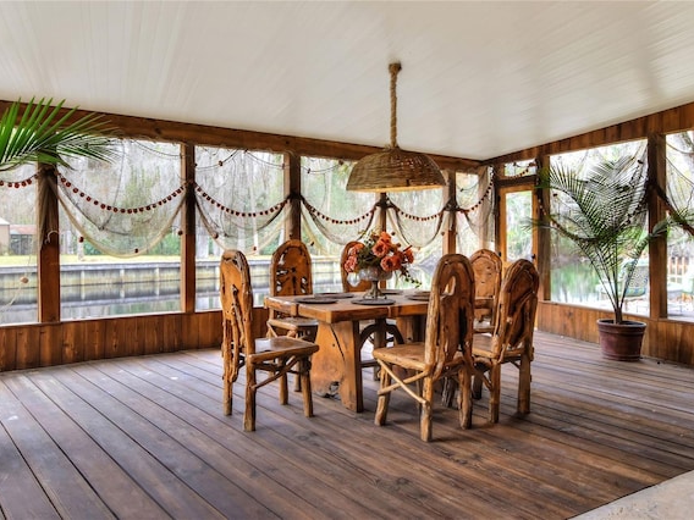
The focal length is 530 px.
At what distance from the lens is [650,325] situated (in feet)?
17.6

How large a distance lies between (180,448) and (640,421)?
2.73 metres

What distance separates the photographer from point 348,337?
3.52 meters

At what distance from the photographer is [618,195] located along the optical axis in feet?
17.7

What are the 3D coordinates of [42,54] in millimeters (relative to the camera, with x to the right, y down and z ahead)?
(-2028, -1370, 3520)

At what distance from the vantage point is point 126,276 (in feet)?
17.0

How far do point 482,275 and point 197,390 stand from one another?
2453 mm

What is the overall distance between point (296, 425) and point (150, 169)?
320 cm

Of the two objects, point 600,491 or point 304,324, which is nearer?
point 600,491

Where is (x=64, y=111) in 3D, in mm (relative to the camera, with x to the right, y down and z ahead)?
(-2472, -1297, 4625)

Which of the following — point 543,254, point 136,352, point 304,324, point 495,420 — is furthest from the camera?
point 543,254

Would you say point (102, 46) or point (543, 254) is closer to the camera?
point (102, 46)

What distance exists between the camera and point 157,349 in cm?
527

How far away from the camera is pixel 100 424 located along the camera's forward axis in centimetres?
318

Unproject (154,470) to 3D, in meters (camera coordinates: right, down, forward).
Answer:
(-0.92, 1.01, 2.53)

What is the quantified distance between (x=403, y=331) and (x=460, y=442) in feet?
4.20

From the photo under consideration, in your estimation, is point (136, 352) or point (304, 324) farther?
point (136, 352)

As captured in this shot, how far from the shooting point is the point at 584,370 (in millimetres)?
4611

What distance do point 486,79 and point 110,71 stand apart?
9.67 feet

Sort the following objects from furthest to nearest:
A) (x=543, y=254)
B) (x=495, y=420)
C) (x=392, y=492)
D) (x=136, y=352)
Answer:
(x=543, y=254) > (x=136, y=352) > (x=495, y=420) > (x=392, y=492)

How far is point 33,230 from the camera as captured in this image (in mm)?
4683

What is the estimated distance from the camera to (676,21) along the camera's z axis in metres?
3.53

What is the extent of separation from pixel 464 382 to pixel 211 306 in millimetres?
3302
